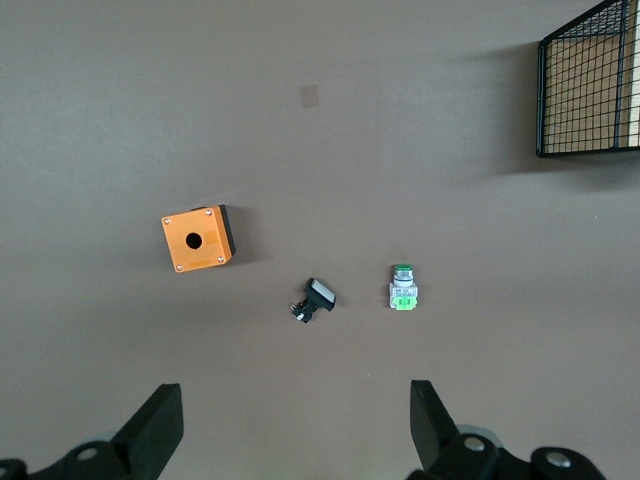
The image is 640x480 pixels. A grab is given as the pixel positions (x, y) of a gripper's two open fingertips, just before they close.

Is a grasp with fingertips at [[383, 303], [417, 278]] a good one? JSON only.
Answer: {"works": true}

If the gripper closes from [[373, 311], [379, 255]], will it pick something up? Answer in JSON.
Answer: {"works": false, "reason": "misses"}

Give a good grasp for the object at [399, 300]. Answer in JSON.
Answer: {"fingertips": [[382, 285], [420, 284]]}

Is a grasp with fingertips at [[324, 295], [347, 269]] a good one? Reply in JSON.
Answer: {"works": false, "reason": "finger_hits_object"}

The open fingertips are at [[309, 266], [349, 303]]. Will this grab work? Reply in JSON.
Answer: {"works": false, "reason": "slips"}

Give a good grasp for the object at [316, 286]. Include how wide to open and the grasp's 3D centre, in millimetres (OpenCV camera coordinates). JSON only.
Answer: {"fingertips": [[311, 303], [330, 281]], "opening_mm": 45, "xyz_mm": [-4, 73, 583]}

